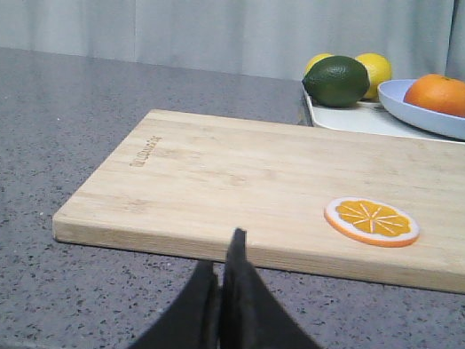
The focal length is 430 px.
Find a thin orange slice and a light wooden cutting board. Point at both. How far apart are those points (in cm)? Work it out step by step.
Thin orange slice: pixel (374, 222), depth ≈ 27.7 cm
Light wooden cutting board: pixel (189, 178), depth ≈ 32.2 cm
Difference in the image plane ≈ 12.5 cm
Depth difference = 32.2 - 27.7 = 4.5 cm
Distance = sqrt(difference in the image plane^2 + depth difference^2) = sqrt(12.5^2 + 4.5^2) = 13.3 cm
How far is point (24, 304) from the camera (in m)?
0.212
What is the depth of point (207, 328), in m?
0.091
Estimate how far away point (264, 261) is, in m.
0.254
